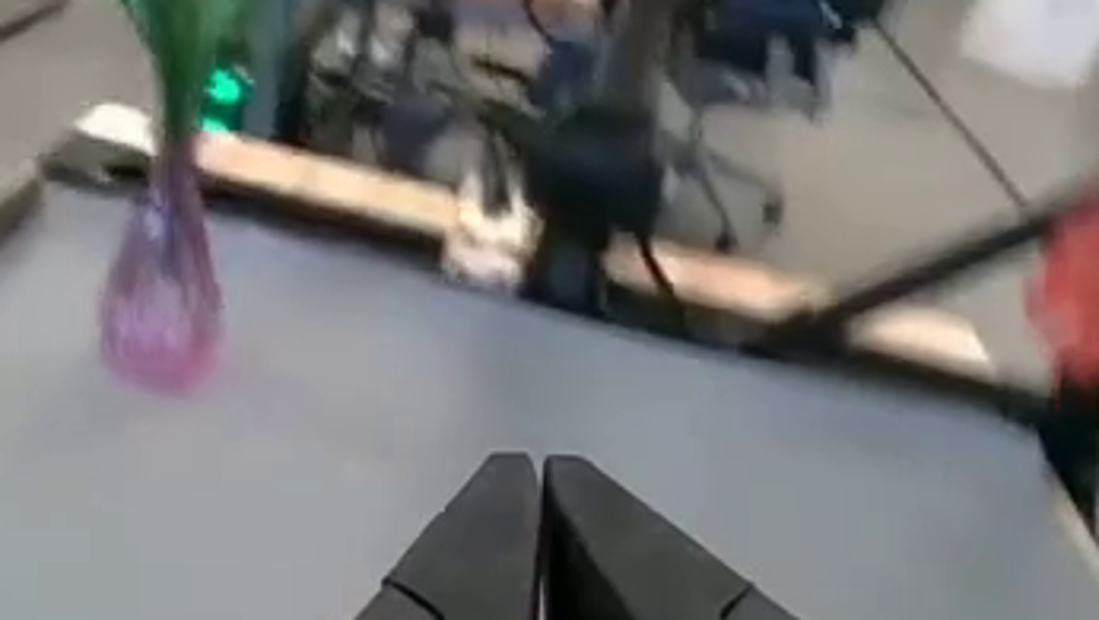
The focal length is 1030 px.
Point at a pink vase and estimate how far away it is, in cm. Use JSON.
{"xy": [160, 306], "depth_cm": 57.8}
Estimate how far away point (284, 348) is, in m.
0.63
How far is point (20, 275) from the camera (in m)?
0.64
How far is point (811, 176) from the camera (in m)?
3.75
